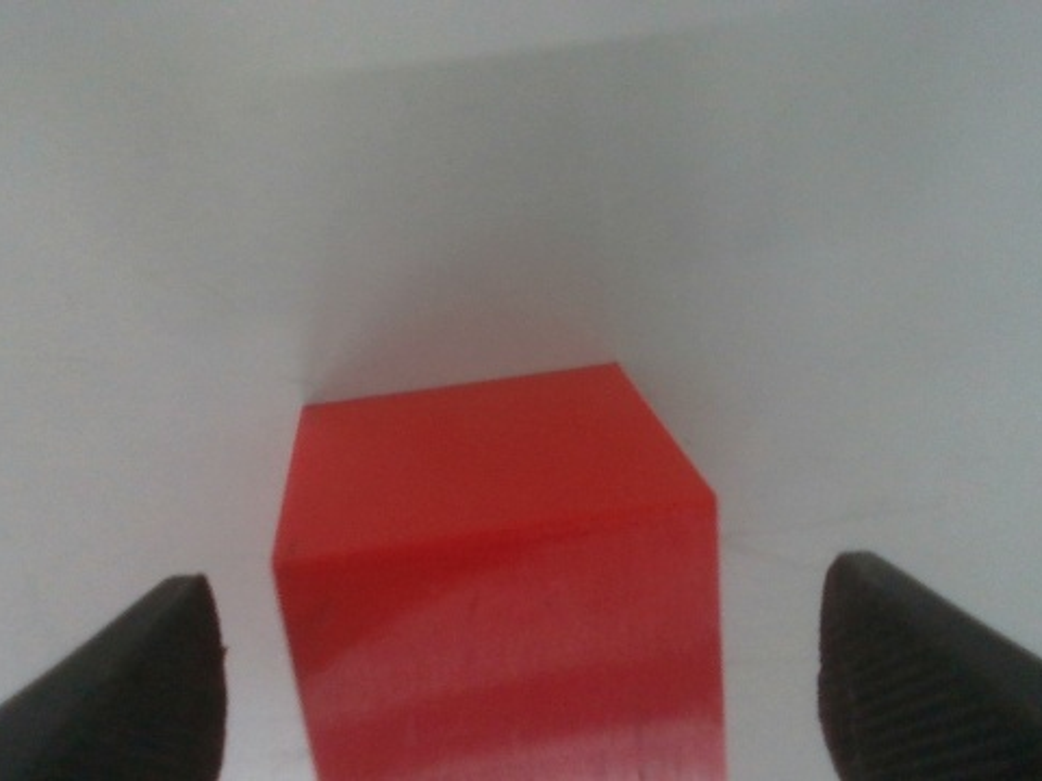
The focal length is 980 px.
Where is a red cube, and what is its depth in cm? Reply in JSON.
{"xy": [496, 549], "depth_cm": 11.1}
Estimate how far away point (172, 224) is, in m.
0.144
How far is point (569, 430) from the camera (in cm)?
13.6
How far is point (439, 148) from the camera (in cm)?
14.5
